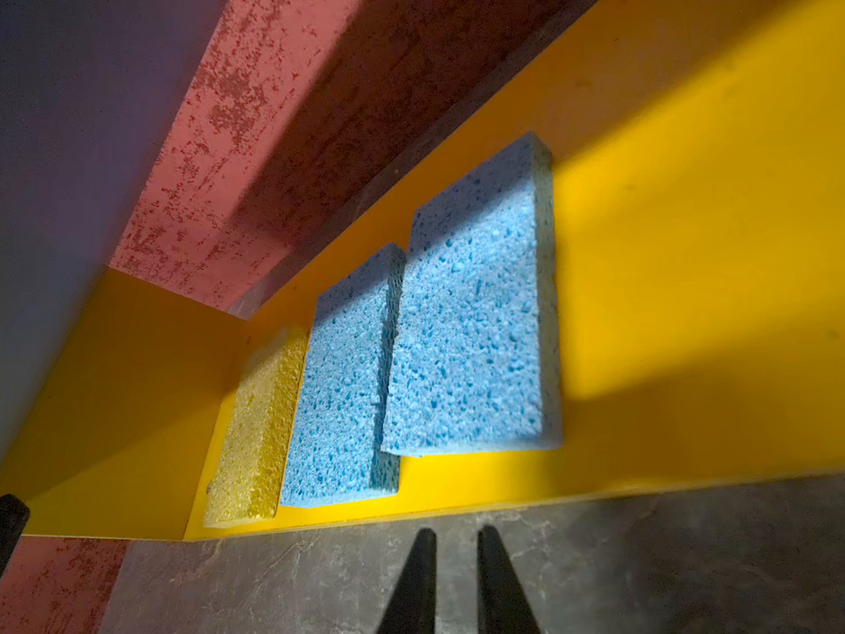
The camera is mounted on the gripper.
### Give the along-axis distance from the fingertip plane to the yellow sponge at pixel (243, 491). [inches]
Roughly 4.1 in.

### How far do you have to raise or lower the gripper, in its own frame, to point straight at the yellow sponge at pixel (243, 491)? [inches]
It's 3.7 in down in the gripper's frame.

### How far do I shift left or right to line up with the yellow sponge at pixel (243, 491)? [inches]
4.9 in left, approximately.

